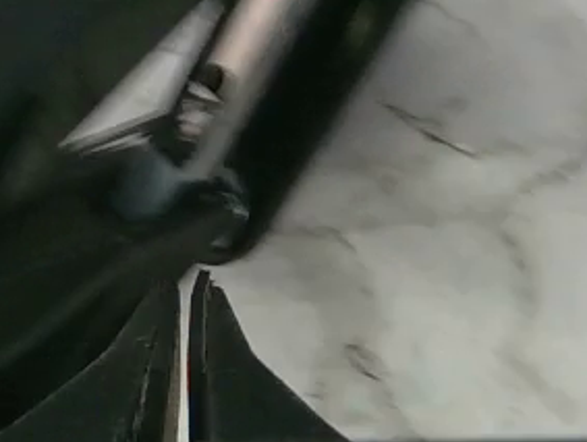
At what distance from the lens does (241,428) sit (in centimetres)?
8.3

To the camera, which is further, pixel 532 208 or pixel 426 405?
pixel 426 405

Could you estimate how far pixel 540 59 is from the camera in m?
0.177

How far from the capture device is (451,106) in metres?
0.190

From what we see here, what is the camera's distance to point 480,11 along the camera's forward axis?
0.586 ft

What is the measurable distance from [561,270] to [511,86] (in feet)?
0.147

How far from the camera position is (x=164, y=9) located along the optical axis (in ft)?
0.410

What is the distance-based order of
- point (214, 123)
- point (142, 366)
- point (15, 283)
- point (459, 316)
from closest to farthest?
point (142, 366), point (15, 283), point (214, 123), point (459, 316)

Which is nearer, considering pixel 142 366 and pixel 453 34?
pixel 142 366

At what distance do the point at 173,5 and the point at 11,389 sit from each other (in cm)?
7.3

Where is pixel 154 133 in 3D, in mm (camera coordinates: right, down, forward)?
(-32, -20, 184)

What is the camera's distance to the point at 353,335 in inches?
8.94

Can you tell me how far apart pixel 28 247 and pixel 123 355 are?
0.215 ft

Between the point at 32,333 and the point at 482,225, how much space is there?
10.8cm

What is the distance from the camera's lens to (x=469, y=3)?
0.179 meters

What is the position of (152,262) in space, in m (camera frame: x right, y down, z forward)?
(-0.031, 0.009, 0.175)

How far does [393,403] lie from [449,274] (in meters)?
0.045

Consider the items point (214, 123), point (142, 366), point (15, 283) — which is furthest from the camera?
point (214, 123)

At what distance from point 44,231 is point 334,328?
0.306ft

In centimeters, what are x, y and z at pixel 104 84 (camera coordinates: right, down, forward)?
(-3.1, -2.2, 13.0)

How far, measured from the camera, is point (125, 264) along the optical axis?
0.547 ft

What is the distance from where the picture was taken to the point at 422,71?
0.623 feet

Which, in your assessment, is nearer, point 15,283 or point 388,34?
point 15,283
